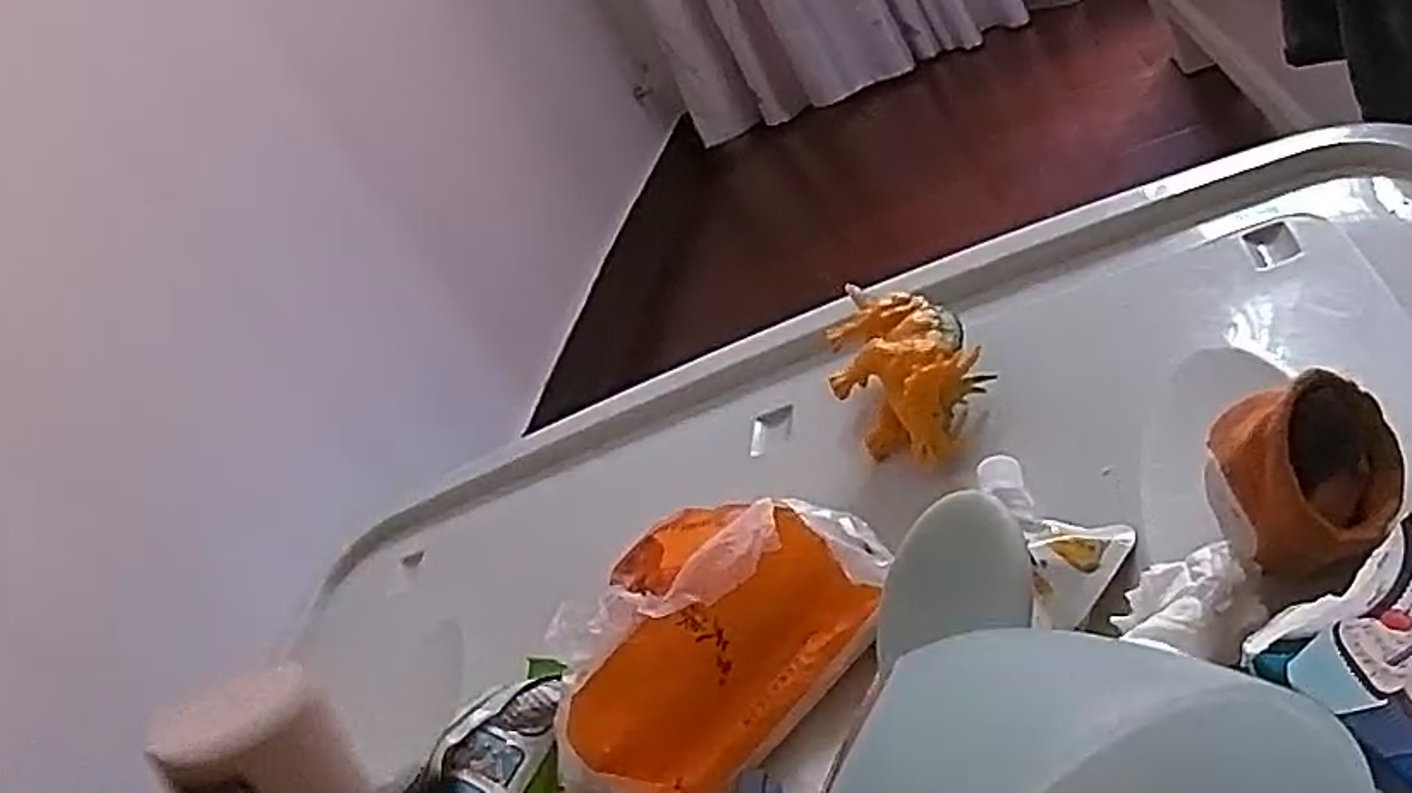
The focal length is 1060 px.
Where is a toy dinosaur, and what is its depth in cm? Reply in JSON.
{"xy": [912, 383], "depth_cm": 38.2}
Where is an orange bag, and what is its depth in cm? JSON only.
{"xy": [718, 658], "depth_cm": 32.3}
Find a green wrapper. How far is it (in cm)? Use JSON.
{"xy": [497, 778], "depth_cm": 34.1}
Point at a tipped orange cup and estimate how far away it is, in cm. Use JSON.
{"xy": [1306, 471], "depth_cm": 25.7}
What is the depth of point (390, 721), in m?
0.451
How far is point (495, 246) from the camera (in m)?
1.375
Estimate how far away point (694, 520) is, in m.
0.340
